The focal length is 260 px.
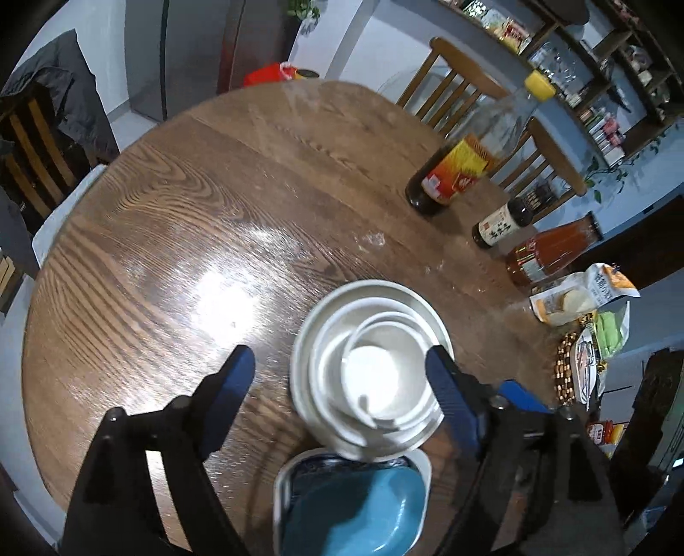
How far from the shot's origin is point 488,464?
0.048 meters

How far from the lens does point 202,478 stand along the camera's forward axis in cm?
4.3

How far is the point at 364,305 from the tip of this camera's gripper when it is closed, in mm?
71

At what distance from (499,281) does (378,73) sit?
3.961ft

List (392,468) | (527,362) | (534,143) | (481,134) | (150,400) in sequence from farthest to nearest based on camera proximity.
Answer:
(534,143)
(527,362)
(481,134)
(392,468)
(150,400)

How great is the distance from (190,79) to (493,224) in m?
1.237

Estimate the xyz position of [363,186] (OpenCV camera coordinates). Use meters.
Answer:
(0.026, -0.118, 0.319)

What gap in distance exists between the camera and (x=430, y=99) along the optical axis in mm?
858

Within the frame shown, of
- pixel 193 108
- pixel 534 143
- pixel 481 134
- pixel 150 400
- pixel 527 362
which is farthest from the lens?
pixel 534 143

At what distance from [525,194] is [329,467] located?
39.5 cm

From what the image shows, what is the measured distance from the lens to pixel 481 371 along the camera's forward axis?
290mm

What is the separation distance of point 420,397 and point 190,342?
190 mm

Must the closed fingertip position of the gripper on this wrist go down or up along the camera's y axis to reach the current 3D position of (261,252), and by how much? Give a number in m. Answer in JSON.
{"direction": "up", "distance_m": 0.061}

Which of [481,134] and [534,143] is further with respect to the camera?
[534,143]

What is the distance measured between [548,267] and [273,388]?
0.409 meters

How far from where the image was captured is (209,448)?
6.3 cm

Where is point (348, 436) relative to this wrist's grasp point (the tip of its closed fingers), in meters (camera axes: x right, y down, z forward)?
(0.004, 0.069, 0.021)

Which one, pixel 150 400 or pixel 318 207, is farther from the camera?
pixel 318 207

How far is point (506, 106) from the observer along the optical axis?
0.185 meters

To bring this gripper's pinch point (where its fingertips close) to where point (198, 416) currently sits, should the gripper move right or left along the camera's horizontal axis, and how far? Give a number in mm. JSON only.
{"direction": "left", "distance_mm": 45}

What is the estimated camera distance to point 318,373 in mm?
165

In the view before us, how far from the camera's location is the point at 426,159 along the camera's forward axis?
401 mm

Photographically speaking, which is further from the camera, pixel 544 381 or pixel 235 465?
pixel 544 381

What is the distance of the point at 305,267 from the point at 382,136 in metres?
0.273

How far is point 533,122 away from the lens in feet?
2.278

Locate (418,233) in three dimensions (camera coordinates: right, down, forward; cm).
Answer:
(9.7, -6.0, 32.6)

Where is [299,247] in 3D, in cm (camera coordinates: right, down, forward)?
(-4.4, -3.1, 25.6)
